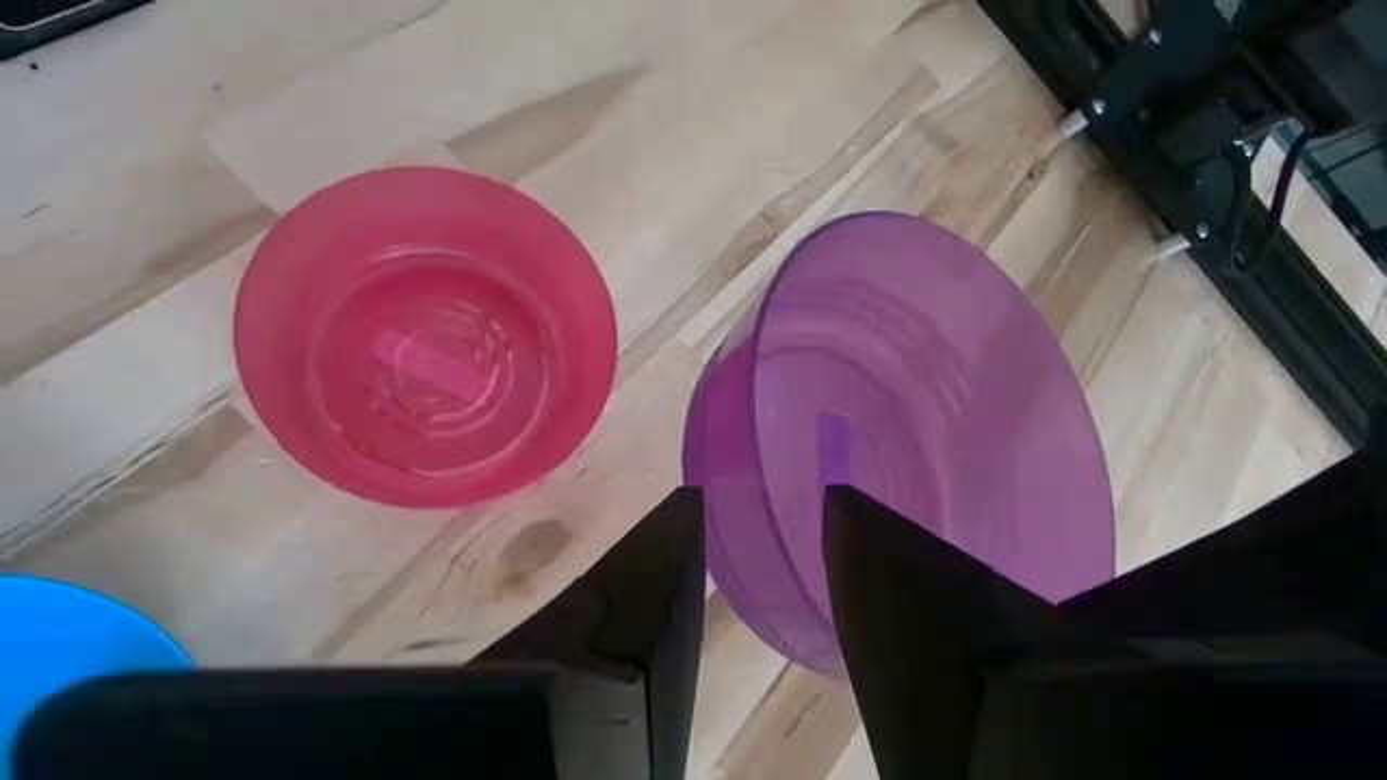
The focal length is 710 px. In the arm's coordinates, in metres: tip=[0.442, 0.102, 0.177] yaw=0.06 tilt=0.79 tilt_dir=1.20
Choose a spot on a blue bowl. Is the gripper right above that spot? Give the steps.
Blue bowl: pixel (74, 638)
Spot straight below the gripper: (552, 591)
Gap right in the picture ≈ -0.130 m
Gap up in the picture ≈ -0.019 m
Picture right, in the arm's axes = (cos(yaw), sin(yaw)) = (cos(0.06), sin(0.06)) = (0.998, 0.060)
Picture up, in the arm's axes = (-sin(yaw), cos(yaw)) = (-0.060, 0.998)
Move = gap right × picture right + gap up × picture up = -0.130 × (0.998, 0.060) + (-0.019) × (-0.060, 0.998) = (-0.129, -0.027) m
Goal = tip + move = (0.442, 0.102) + (-0.129, -0.027) = (0.313, 0.075) m
Length of the move = √((-0.129)² + (-0.027)²) = 0.132 m
Lined up (within 0.02 m)? 0.132 ≥ 0.02, so no
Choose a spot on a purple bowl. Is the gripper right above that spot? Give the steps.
Purple bowl: pixel (889, 382)
Spot straight below the gripper: (552, 591)
Gap right in the picture ≈ 0.069 m
Gap up in the picture ≈ 0.053 m
Picture right, in the arm's axes = (cos(yaw), sin(yaw)) = (cos(0.06), sin(0.06)) = (0.998, 0.060)
Picture up, in the arm's axes = (-sin(yaw), cos(yaw)) = (-0.060, 0.998)
Move = gap right × picture right + gap up × picture up = 0.069 × (0.998, 0.060) + 0.053 × (-0.060, 0.998) = (0.066, 0.057) m
Goal = tip + move = (0.442, 0.102) + (0.066, 0.057) = (0.508, 0.159) m
Length of the move = √(0.066² + 0.057²) = 0.087 m
Lined up (within 0.02 m)? 0.087 ≥ 0.02, so no
